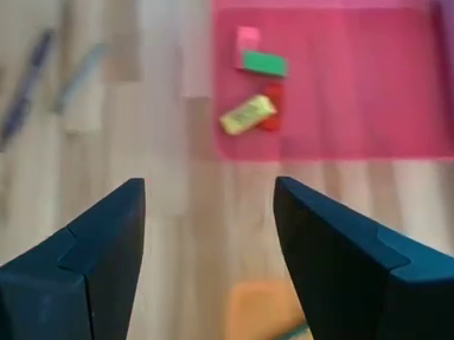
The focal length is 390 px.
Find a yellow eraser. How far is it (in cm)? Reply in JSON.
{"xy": [256, 109], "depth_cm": 38.6}
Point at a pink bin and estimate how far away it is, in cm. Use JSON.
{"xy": [375, 26], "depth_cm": 42.0}
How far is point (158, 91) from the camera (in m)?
0.403
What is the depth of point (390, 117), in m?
0.398
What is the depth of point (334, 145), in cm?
39.2
